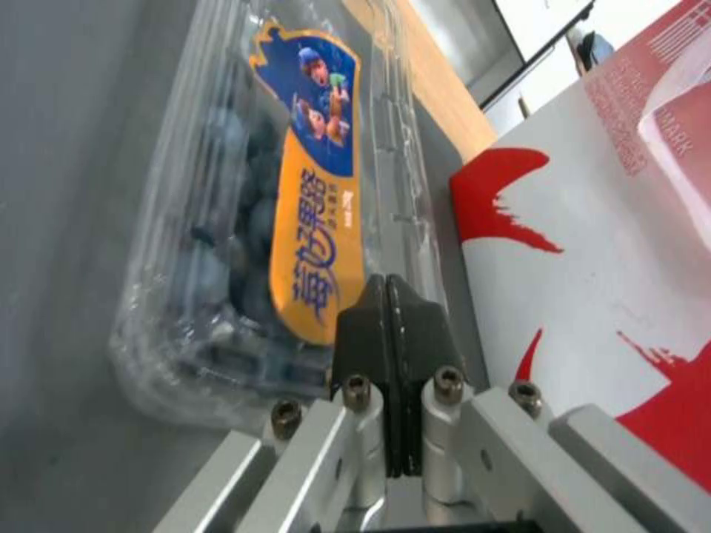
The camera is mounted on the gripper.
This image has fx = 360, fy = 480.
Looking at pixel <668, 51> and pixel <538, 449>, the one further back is pixel <668, 51>.
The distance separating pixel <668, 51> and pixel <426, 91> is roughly 25.5cm.
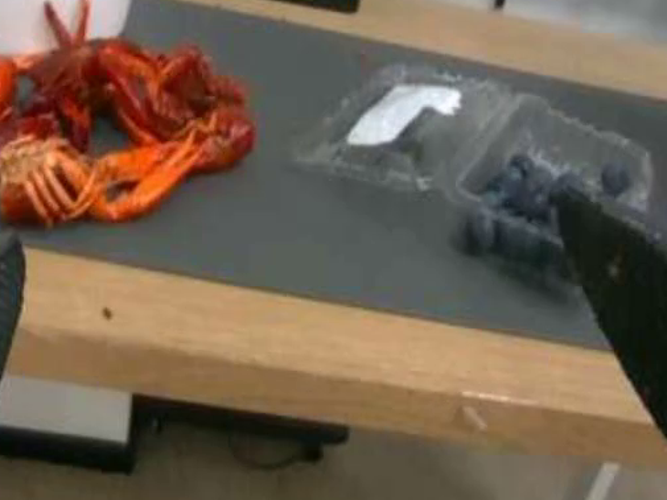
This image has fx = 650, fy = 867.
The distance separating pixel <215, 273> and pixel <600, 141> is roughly 33.1cm.
